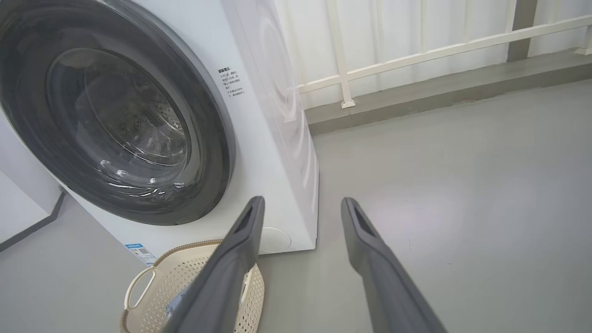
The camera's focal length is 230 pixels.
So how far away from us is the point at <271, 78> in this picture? 44.9 cm.
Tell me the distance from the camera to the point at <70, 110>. 43.9 cm.
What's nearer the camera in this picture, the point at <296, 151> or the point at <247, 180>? The point at <247, 180>.
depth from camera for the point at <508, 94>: 94.1 cm.
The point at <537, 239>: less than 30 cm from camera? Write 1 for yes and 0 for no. 0
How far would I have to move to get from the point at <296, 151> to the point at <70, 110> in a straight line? 47.4 cm.
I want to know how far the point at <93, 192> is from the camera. 49.6 cm.
